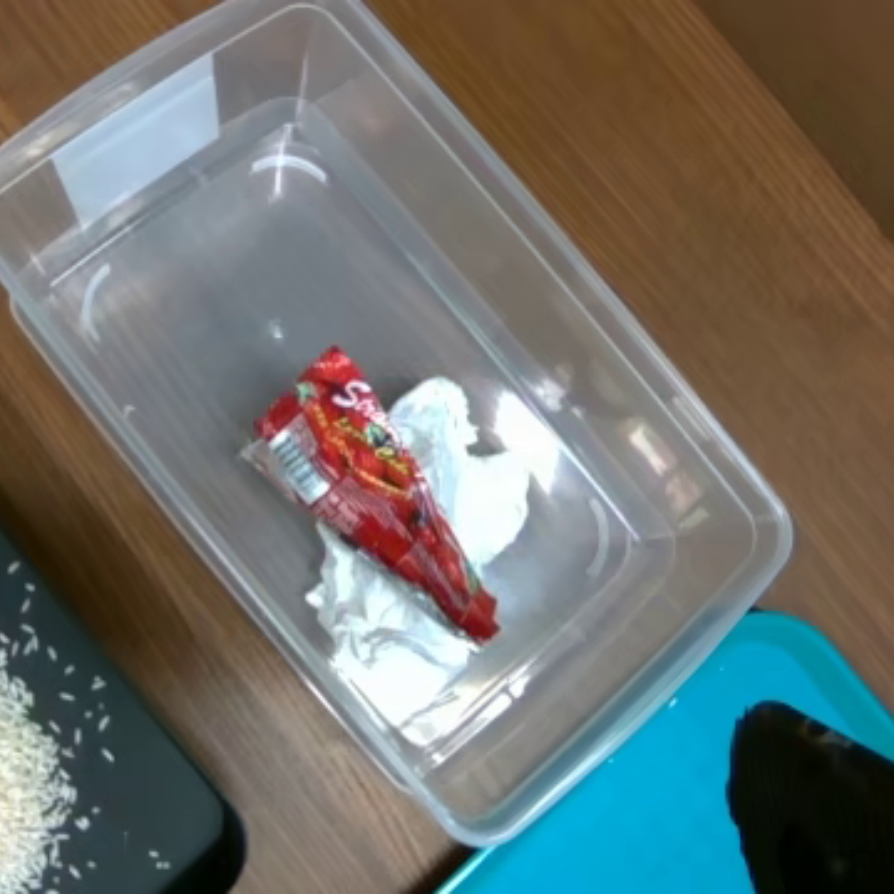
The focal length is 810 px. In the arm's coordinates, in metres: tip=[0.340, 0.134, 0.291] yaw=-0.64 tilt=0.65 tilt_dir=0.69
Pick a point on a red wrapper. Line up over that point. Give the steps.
Red wrapper: pixel (329, 450)
Spot straight below the gripper: (237, 626)
Offset right in the picture ~ 0.033 m
Offset up in the picture ~ 0.074 m
Picture right, in the arm's axes = (cos(yaw), sin(yaw)) = (cos(-0.64), sin(-0.64)) = (0.802, -0.597)
Picture up, in the arm's axes = (-sin(yaw), cos(yaw)) = (0.597, 0.802)
Move = offset right * picture right + offset up * picture up = 0.033 * (0.802, -0.597) + 0.074 * (0.597, 0.802) = (0.071, 0.040) m
Goal = tip + move = (0.340, 0.134) + (0.071, 0.040) = (0.411, 0.174) m
Distance to move = sqrt(0.071**2 + 0.040**2) = 0.081 m
Already lined up (within 0.02 m)? 0.081 >= 0.02, so no
